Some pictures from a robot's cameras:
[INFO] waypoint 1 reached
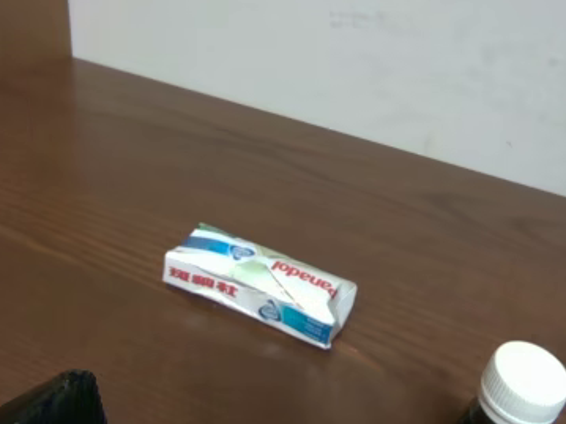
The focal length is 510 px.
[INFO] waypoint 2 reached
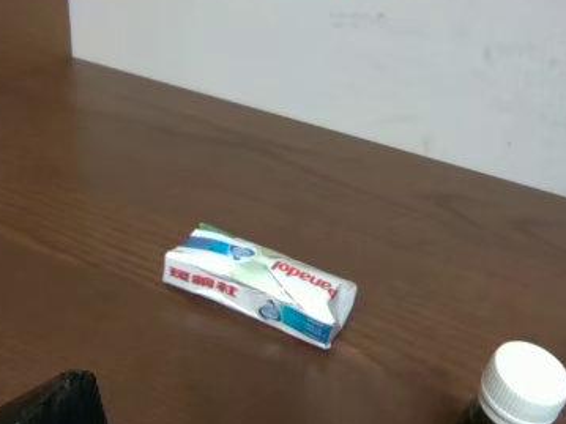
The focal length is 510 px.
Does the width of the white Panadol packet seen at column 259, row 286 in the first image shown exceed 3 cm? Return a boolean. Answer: true
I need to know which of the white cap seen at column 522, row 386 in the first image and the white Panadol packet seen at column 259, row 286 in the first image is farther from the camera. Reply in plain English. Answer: The farther one is the white Panadol packet.
